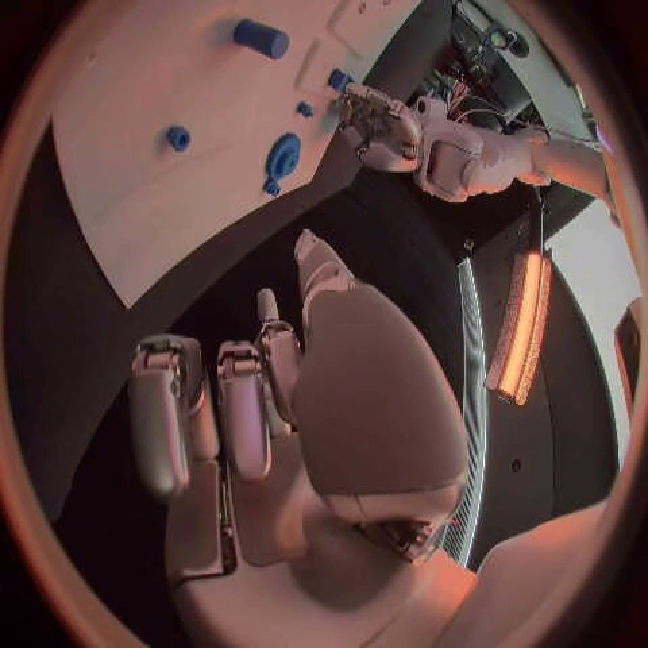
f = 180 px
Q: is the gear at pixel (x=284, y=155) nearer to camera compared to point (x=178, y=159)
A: Nope.
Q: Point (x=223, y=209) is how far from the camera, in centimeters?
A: 20.1 centimeters, roughly.
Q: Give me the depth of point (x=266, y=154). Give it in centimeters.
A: 19.2 centimeters, roughly.
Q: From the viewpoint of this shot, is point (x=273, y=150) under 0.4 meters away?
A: Yep.
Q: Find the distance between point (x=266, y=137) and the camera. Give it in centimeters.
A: 16.7 centimeters or so.
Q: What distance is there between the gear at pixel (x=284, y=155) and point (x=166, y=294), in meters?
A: Around 0.225 meters.
